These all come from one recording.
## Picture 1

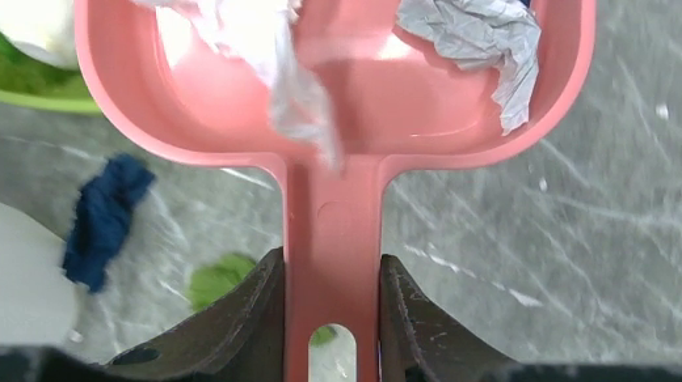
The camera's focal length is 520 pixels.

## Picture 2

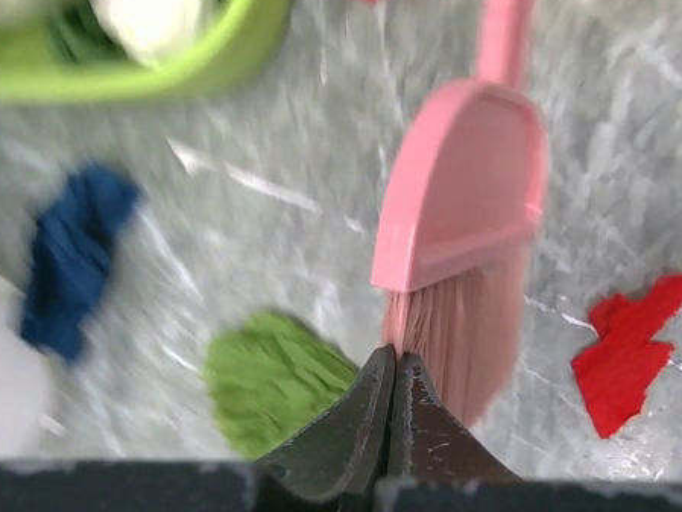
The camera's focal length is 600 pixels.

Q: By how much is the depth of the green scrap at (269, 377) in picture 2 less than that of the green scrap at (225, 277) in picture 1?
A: 8.6 centimetres
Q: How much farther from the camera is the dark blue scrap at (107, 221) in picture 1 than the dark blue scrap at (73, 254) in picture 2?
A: 9.8 centimetres
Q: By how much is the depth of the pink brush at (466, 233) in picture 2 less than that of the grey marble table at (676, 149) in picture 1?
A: 21.8 centimetres
